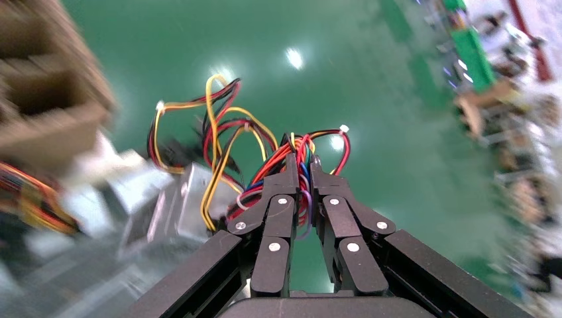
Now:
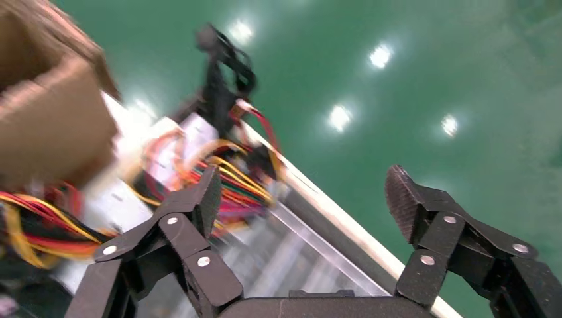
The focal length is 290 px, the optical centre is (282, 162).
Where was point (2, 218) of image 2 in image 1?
[19, 188]
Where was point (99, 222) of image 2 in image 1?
[71, 209]
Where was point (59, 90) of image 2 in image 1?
[79, 123]
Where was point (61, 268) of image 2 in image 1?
[36, 231]
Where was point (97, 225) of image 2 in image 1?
[70, 210]
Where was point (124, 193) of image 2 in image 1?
[93, 196]
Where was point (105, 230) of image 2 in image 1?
[74, 215]
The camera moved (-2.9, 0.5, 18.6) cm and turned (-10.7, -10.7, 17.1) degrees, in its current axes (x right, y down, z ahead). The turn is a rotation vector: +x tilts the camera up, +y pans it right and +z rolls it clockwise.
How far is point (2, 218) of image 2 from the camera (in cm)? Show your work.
In image 1: (19, 188)
Lens distortion: small
Without the rotation = (19, 188) rotated by (10.7, 10.7, -17.1) degrees = (116, 192)
Parallax in x = 116 - 2 = 114 px
Pixels from centre = 116 - 282 = -166 px
Depth = (focal length * move right - pixels from centre * move ahead) / parallax = (290 * (-2.9) - (-166) * 18.6) / 114 = (-841 - (-3087.6)) / 114 = 2246.6 / 114 = 19.7 cm
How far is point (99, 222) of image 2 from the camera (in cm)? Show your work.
In image 1: (71, 209)
Lens distortion: small
Without the rotation = (71, 209) rotated by (10.7, 10.7, -17.1) degrees = (160, 198)
Parallax in x = 160 - 99 = 61 px
Pixels from centre = 160 - 282 = -122 px
Depth = (focal length * move right - pixels from centre * move ahead) / parallax = (290 * (-2.9) - (-122) * 18.6) / 61 = (-841 - (-2269.2)) / 61 = 1428.2 / 61 = 23.4 cm
